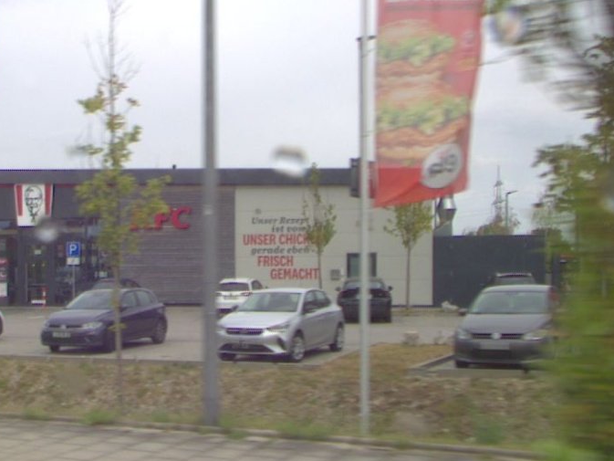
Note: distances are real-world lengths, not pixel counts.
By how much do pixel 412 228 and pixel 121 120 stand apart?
23.1 meters

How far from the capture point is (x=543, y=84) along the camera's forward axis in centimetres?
329

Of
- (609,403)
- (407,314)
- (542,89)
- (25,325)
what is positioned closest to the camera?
(609,403)

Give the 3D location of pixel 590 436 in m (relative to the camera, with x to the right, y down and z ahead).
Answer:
(0.88, 0.63, 3.01)

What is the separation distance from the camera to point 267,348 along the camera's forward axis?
1781cm

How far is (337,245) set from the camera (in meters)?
40.8

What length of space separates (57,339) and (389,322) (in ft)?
44.4

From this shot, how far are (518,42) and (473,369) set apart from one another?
1408 cm

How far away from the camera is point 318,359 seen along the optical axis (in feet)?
63.2

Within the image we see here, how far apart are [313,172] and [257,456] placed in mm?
28827

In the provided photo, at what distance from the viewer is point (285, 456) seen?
7229 mm

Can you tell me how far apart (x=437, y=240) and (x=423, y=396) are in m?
25.9

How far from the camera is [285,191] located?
41.1m

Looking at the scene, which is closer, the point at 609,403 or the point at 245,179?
the point at 609,403

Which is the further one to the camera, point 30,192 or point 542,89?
point 30,192

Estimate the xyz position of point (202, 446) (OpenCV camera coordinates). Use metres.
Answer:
(-0.92, 1.82, 7.72)

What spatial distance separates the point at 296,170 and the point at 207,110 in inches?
1272

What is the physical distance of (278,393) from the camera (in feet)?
52.1

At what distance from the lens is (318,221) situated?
118 feet

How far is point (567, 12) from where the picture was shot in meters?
2.74

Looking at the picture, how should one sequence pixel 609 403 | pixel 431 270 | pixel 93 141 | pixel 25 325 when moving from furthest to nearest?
pixel 431 270, pixel 25 325, pixel 93 141, pixel 609 403

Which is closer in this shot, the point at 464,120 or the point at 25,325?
the point at 464,120

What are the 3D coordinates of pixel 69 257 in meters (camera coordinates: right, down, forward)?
(-10.94, 1.16, 40.21)
